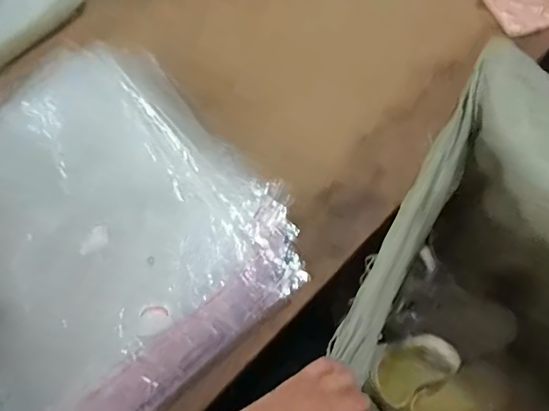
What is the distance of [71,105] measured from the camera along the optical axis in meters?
0.57

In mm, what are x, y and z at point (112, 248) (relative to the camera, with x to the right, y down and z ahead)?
(-180, 48, 513)

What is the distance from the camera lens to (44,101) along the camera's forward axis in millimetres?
598

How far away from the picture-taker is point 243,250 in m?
0.48

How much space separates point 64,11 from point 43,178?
11.88 inches

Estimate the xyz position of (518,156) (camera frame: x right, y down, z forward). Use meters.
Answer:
(0.276, -0.056, 0.477)

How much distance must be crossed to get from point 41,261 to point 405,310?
56.8 centimetres

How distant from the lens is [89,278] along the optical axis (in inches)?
19.84

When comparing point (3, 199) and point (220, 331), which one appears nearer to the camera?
point (220, 331)

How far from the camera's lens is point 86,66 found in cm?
57.1

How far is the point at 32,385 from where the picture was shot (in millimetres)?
473

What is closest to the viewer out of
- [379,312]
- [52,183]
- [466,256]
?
[379,312]

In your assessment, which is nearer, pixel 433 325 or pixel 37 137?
pixel 37 137

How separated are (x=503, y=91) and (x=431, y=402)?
53.8 centimetres

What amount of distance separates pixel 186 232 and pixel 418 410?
21.58 inches

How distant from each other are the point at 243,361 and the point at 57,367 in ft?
0.62

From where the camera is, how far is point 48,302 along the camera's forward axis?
1.628 ft

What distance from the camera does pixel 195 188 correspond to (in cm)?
51.5

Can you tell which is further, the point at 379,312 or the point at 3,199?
the point at 3,199

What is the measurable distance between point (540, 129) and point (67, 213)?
545 mm

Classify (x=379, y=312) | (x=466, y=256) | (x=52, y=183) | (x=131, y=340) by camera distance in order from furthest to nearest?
1. (x=466, y=256)
2. (x=52, y=183)
3. (x=131, y=340)
4. (x=379, y=312)

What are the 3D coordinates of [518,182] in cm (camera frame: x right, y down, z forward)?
(27.7, -2.6, 48.0)

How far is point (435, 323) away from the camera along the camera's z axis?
2.428 ft
